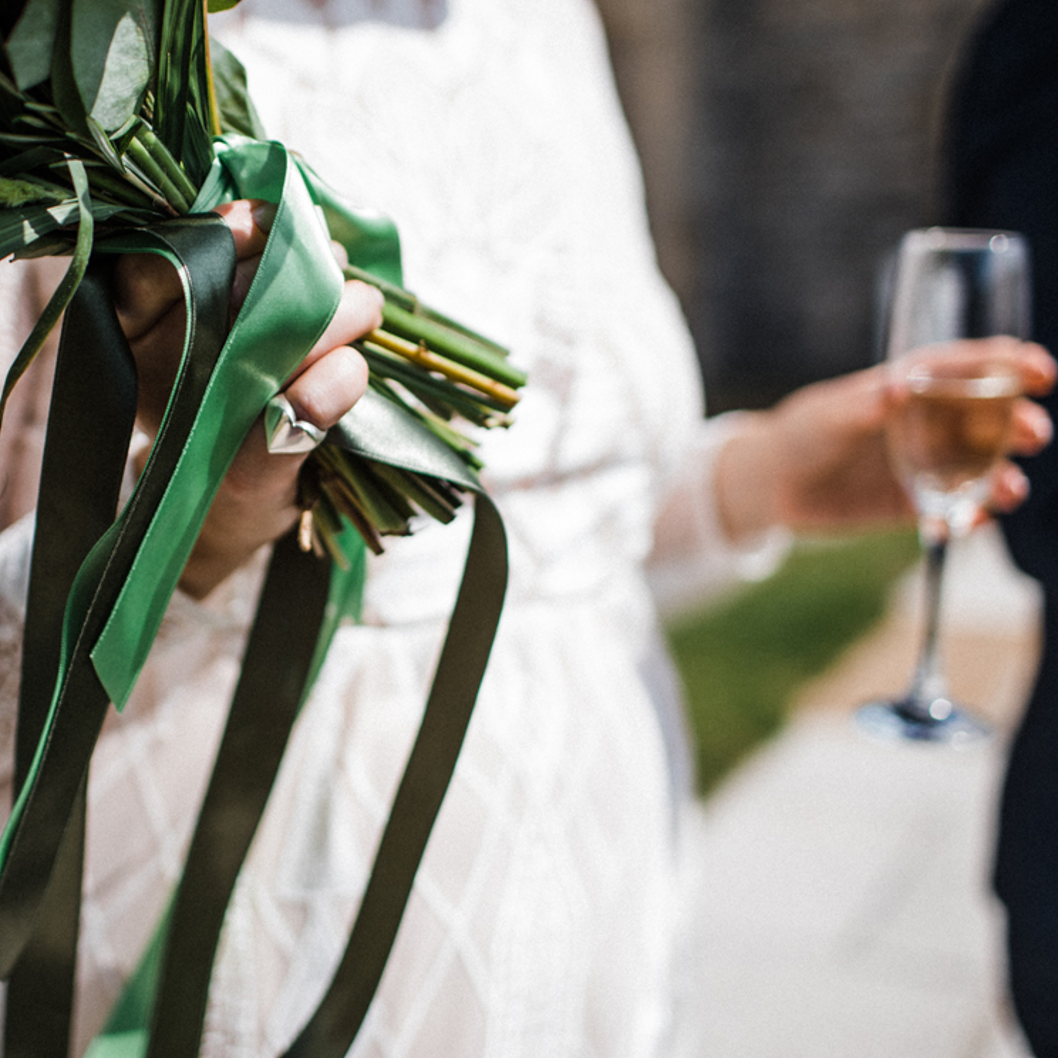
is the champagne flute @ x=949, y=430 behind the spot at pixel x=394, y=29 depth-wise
Yes.
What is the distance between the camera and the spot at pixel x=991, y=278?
It's roughly 58.4 cm from the lens.
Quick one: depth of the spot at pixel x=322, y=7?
Maybe 49.2 cm.
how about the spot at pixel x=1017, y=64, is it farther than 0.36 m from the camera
Yes.
